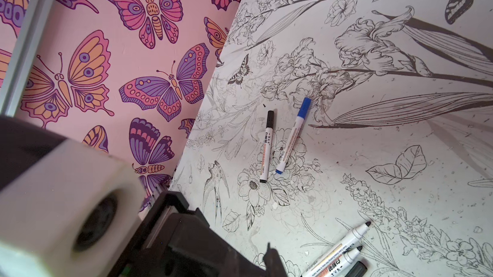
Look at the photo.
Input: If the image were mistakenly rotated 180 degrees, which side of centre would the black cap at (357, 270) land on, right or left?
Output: Left.
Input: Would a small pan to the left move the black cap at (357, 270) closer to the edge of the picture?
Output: Yes.
